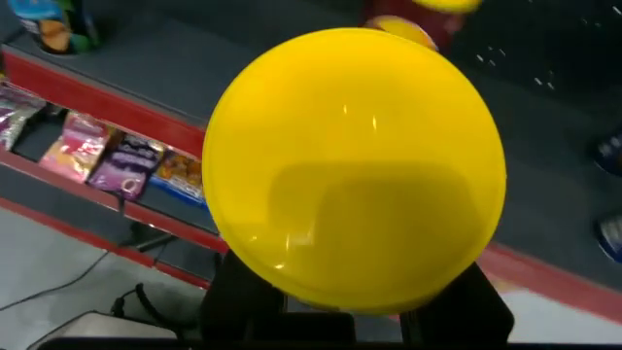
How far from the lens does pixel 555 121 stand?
49.2 cm

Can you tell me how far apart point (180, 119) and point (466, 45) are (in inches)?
17.52

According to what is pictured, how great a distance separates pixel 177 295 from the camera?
109.0 centimetres

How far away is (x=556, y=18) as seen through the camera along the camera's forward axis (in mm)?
444

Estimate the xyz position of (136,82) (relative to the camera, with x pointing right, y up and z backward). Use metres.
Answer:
(-0.208, 0.117, -0.376)

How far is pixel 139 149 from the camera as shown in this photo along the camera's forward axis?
769 millimetres

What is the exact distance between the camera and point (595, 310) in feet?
1.266

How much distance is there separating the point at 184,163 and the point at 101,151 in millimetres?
192

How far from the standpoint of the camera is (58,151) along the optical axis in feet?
2.417

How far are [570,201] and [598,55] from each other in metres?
0.232

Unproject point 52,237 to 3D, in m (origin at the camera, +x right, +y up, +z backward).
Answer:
(-0.897, -0.193, -1.106)

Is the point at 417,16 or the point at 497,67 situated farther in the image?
the point at 497,67

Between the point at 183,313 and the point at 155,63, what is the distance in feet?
3.058

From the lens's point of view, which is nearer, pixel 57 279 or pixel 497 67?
pixel 497 67

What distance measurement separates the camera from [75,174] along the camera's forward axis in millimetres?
727

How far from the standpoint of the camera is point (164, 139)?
375mm

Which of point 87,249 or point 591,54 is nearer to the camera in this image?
point 591,54
